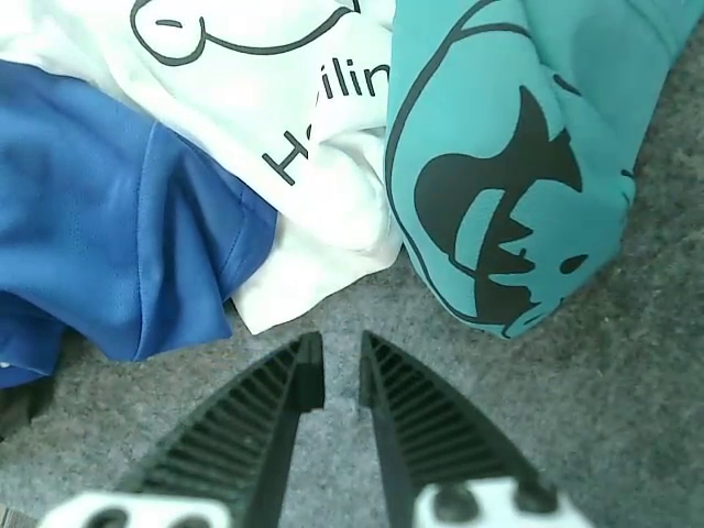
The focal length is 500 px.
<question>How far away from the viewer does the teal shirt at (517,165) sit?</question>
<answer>~147 mm</answer>
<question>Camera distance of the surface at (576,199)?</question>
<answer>~147 mm</answer>
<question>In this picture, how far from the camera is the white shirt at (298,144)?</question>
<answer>~214 mm</answer>
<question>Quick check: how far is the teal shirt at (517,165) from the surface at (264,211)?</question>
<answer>~109 mm</answer>
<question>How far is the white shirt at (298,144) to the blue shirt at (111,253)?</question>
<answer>~87 mm</answer>
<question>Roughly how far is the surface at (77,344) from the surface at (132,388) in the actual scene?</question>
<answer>~36 mm</answer>
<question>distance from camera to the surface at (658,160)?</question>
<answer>~223 mm</answer>
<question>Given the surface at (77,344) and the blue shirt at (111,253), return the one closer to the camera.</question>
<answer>the blue shirt at (111,253)</answer>
